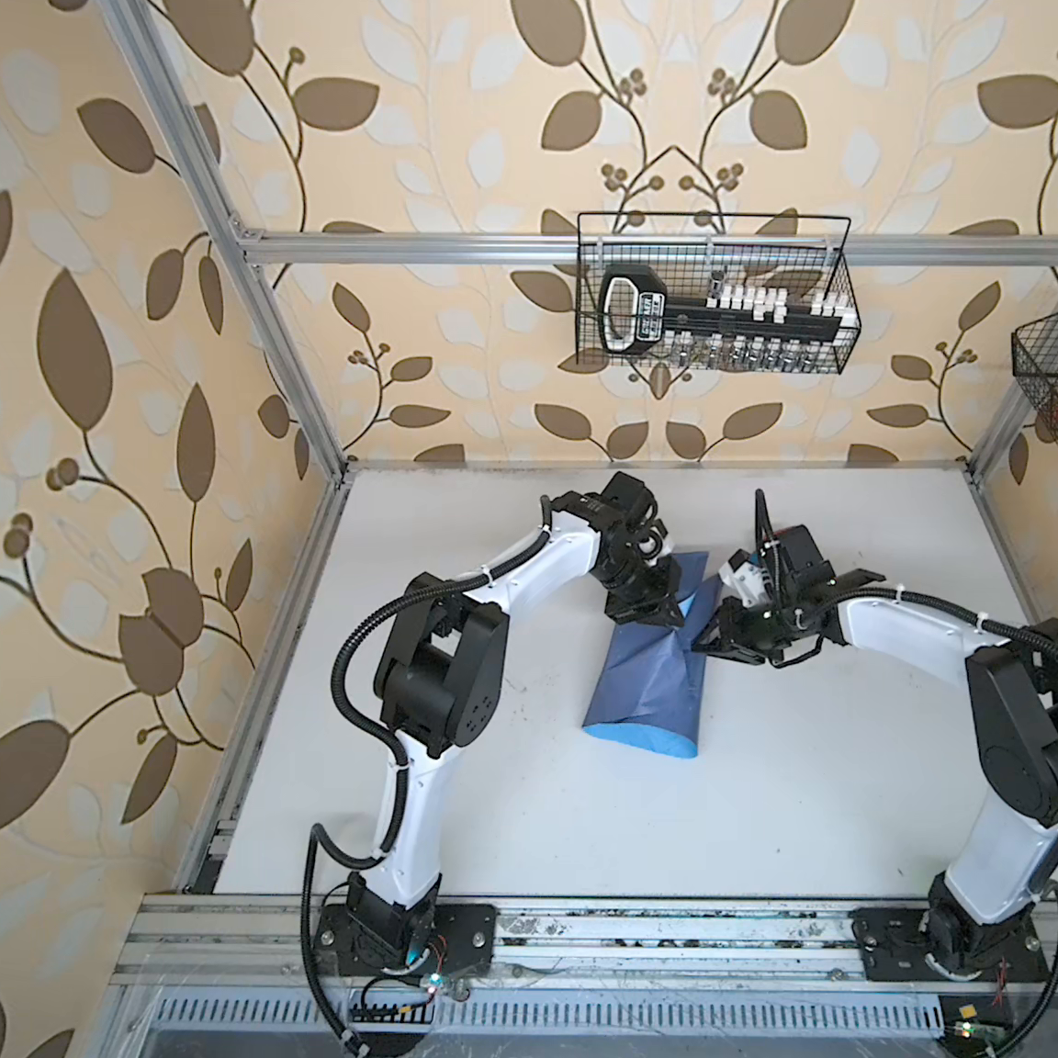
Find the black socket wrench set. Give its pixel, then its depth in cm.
(736, 327), 84.7 cm
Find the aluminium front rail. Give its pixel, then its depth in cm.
(174, 943), 76.4 cm
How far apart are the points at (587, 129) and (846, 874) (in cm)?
95.9
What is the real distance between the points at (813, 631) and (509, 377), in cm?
66.3
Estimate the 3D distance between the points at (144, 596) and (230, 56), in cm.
63.2
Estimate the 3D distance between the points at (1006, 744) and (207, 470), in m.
0.957
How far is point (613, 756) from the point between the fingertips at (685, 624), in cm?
19.6
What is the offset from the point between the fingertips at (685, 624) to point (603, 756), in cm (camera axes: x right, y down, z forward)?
-11.0, 16.7, -3.3
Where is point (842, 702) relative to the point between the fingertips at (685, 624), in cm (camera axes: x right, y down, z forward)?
21.1, 10.4, -0.4
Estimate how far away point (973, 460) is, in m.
1.237
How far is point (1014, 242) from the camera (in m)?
0.933
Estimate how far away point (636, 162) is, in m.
0.861
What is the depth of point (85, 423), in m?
0.696
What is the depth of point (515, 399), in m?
1.154
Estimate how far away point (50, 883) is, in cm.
65.2
